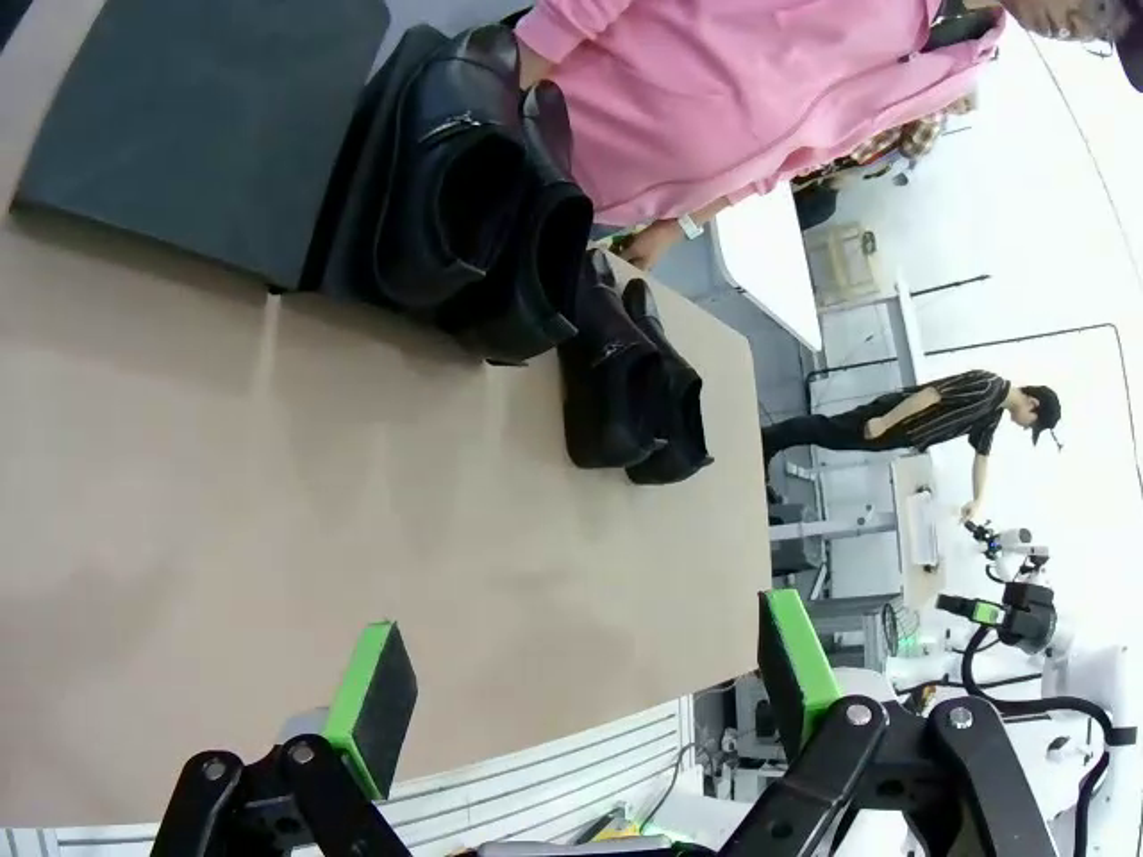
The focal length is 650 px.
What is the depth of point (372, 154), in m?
0.436
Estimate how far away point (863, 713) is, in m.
0.085
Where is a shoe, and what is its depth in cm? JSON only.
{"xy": [613, 366], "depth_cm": 67.5}
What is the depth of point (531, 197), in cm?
46.0
